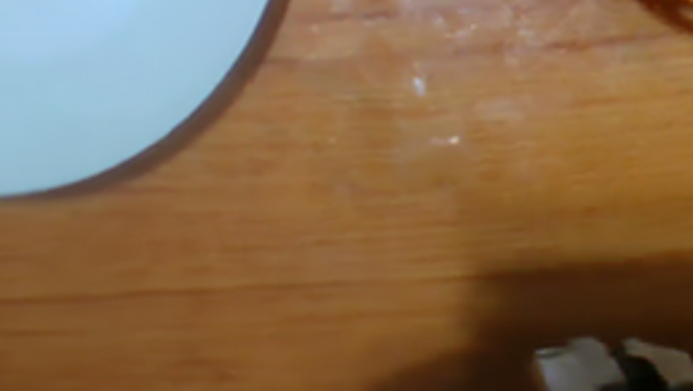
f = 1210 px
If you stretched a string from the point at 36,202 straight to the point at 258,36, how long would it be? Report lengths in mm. Around 99mm.
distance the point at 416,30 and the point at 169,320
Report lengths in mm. Around 135mm.
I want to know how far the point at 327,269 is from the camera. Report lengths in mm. Around 430mm.
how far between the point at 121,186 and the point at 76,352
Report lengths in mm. Around 62mm.
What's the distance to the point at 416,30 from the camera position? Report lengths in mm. Around 417mm.
